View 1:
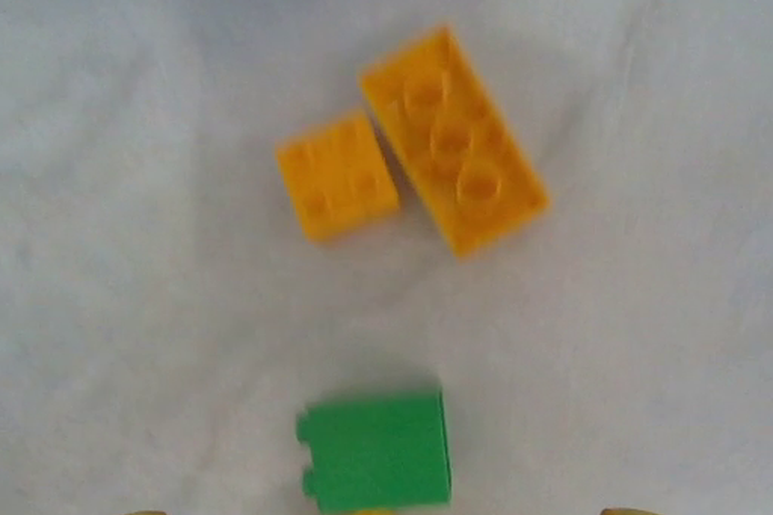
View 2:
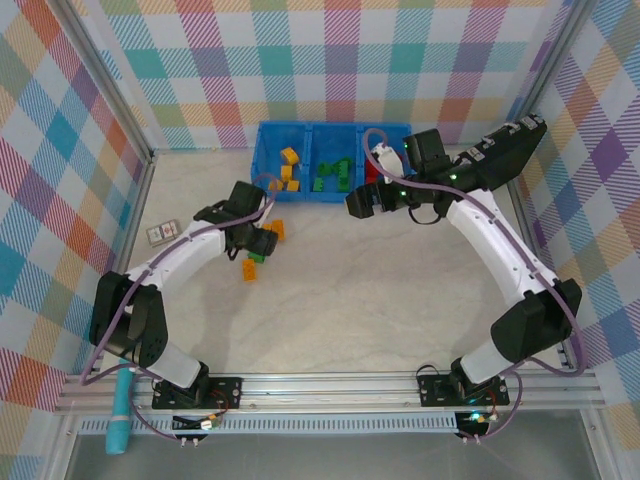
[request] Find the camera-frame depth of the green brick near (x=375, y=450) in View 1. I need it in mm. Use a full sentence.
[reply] Relative to the camera, the green brick near (x=375, y=450) in View 1 sits at a depth of 168 millimeters.
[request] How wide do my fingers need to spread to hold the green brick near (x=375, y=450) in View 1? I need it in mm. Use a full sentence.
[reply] In reality, the green brick near (x=375, y=450) in View 1 is 39 millimeters wide.
